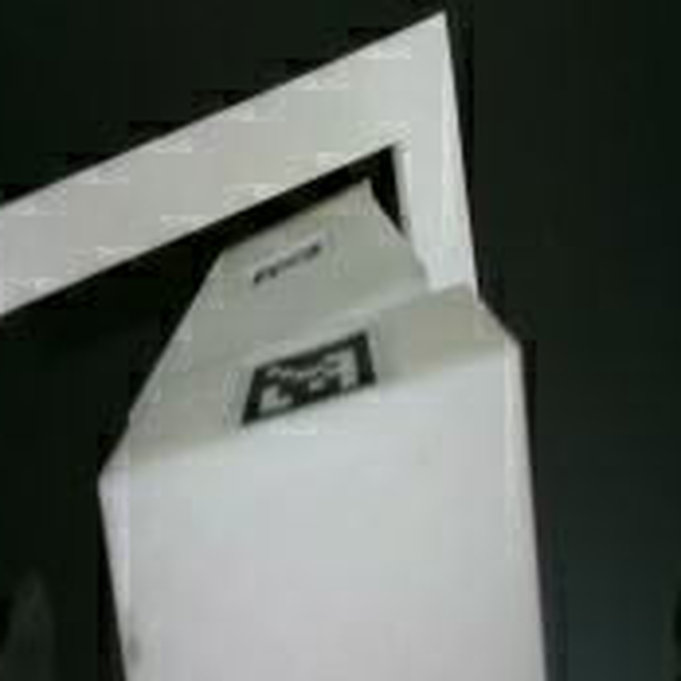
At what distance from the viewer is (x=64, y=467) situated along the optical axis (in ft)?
0.821

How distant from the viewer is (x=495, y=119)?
0.242 m

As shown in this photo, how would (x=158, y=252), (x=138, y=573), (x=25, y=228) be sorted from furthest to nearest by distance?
(x=158, y=252), (x=25, y=228), (x=138, y=573)

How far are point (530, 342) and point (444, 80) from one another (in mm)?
79

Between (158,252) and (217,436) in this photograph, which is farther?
(158,252)

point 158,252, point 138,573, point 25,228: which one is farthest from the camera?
point 158,252

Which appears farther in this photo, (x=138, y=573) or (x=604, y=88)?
(x=604, y=88)

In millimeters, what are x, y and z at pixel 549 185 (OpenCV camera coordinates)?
(83, -35, 247)

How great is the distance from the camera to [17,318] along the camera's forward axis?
242mm

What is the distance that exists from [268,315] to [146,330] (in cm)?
12.8

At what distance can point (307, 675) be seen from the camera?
0.086m

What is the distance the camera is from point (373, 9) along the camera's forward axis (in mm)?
235

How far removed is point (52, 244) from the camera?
21.1 centimetres

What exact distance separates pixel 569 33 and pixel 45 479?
23.1 centimetres

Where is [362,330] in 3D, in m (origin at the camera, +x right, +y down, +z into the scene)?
(0.004, -0.001, 0.104)

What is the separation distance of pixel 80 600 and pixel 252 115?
0.456 feet

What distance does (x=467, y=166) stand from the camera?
0.802 feet

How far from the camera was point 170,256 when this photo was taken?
0.794ft

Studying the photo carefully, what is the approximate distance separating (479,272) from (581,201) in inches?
1.68

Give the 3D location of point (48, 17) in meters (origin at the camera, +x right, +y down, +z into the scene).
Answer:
(-0.110, -0.069, 0.230)

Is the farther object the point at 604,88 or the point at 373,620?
the point at 604,88

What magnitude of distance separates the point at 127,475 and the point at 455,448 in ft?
0.145

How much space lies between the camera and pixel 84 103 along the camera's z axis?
23.4cm
